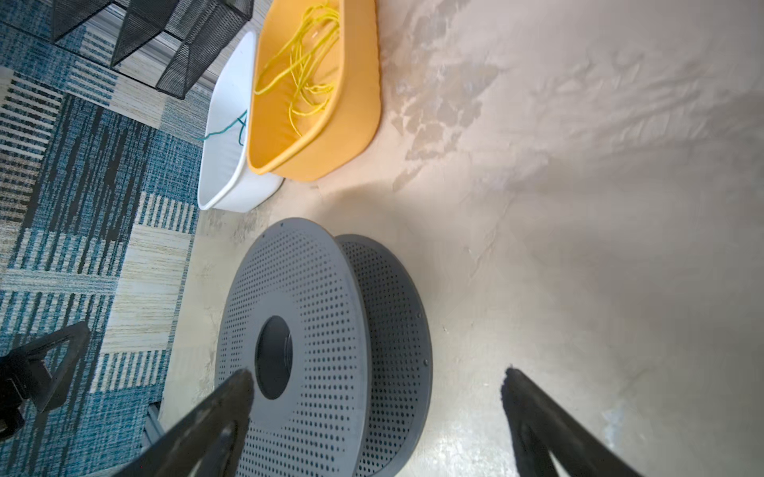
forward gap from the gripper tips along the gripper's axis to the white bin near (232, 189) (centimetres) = 27.2
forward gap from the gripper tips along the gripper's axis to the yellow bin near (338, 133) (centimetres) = 18.6
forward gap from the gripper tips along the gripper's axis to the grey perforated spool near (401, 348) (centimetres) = 8.2
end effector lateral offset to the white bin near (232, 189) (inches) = 7.2 to the left
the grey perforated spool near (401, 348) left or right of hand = right
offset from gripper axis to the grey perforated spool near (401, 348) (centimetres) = 2.0 to the right; 7.4 down
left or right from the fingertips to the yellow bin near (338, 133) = left
